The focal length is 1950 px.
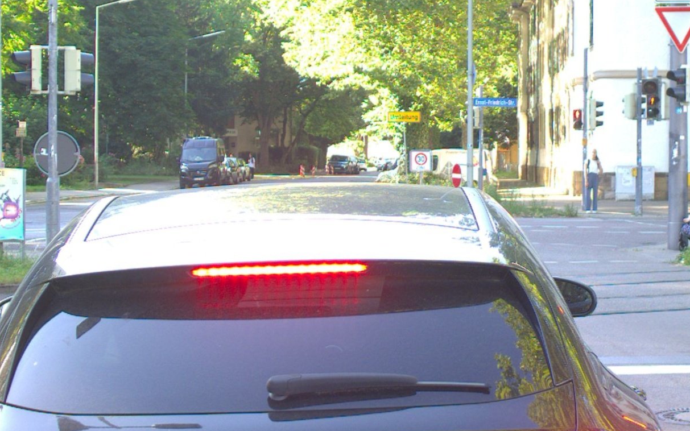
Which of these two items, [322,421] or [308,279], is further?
[308,279]

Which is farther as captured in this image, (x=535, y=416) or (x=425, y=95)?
(x=425, y=95)

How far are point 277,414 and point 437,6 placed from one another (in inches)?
2328

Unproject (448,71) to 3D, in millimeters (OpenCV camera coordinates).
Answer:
(3337, -4622, 62759)

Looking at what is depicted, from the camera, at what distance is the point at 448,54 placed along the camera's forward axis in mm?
65146

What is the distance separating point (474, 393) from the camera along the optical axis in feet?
12.7

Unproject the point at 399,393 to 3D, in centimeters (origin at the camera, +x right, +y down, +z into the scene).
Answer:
(11, 35, 384)

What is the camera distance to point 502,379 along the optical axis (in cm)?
389

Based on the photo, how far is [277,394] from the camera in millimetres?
3815

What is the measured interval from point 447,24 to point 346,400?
63453mm

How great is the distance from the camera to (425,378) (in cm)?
385

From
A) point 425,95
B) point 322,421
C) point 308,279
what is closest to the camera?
point 322,421

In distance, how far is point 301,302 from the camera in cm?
415

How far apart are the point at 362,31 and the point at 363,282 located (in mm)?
71063

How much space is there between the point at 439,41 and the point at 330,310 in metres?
61.4

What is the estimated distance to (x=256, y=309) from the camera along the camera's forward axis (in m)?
4.14

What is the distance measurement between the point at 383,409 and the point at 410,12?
59.5 m

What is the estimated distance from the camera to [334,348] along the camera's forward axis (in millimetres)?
3918

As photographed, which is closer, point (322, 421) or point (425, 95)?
point (322, 421)

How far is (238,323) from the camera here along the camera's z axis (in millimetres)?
4049

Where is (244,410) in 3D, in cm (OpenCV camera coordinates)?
(-20, 38, 381)

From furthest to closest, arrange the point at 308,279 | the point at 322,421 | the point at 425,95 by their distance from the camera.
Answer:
the point at 425,95
the point at 308,279
the point at 322,421

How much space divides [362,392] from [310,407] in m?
0.17
